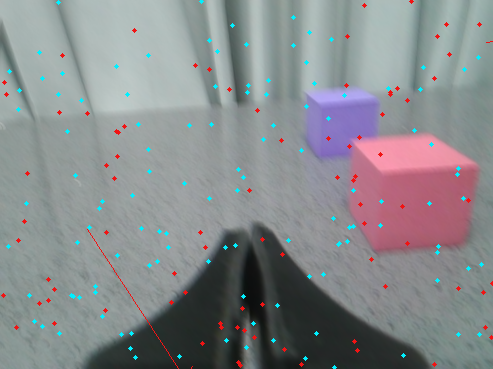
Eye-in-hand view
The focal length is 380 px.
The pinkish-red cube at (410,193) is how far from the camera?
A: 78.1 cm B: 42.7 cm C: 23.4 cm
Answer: C
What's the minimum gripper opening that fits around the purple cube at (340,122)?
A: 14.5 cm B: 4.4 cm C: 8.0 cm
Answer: C
